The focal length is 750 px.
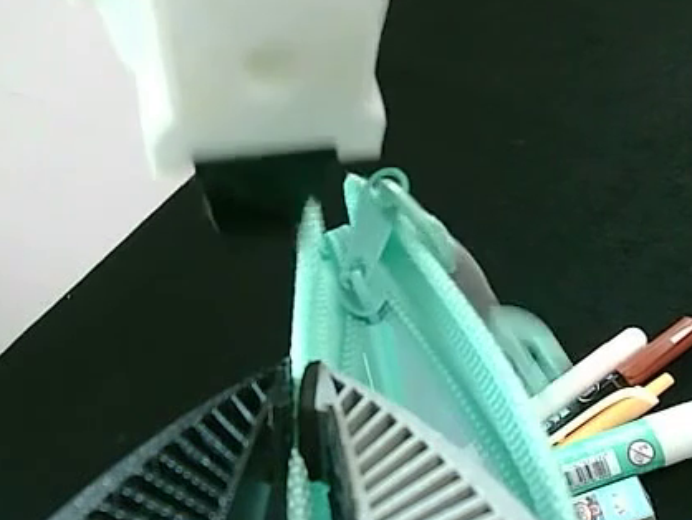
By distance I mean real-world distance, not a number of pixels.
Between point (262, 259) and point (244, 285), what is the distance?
0.052 ft

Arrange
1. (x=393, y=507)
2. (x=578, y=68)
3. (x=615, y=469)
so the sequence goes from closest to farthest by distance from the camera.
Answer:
1. (x=393, y=507)
2. (x=615, y=469)
3. (x=578, y=68)

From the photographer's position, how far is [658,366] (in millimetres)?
283

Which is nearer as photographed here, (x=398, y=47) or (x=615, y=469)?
(x=615, y=469)

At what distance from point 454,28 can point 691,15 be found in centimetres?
11.8

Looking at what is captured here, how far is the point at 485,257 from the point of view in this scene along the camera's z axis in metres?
0.334

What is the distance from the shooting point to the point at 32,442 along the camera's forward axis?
0.357 m

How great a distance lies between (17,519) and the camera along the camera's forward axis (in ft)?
1.114

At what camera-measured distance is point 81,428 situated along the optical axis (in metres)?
0.353

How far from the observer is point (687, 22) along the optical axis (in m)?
0.373

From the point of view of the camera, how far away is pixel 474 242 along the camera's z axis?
339 mm

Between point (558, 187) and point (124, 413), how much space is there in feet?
0.739

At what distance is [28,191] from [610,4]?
1.113ft

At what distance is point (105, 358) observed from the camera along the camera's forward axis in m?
0.368

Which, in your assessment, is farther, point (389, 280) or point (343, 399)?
point (389, 280)

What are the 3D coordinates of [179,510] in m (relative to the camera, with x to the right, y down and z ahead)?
(-0.021, 0.032, 0.096)

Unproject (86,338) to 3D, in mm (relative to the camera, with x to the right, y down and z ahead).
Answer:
(-129, 39, 378)

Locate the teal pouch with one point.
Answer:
[408,333]
